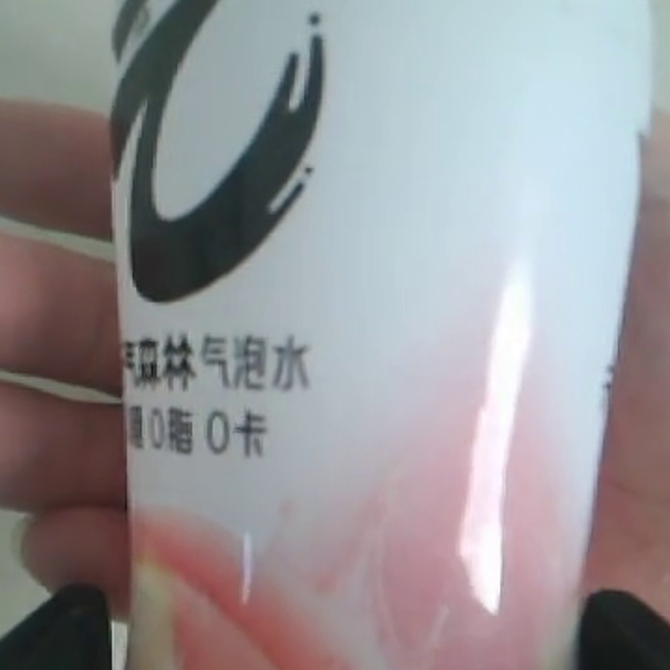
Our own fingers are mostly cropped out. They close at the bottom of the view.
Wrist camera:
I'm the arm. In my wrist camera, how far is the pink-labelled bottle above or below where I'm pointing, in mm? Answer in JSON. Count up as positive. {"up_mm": 60}
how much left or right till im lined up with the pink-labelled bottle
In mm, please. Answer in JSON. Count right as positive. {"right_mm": 3}
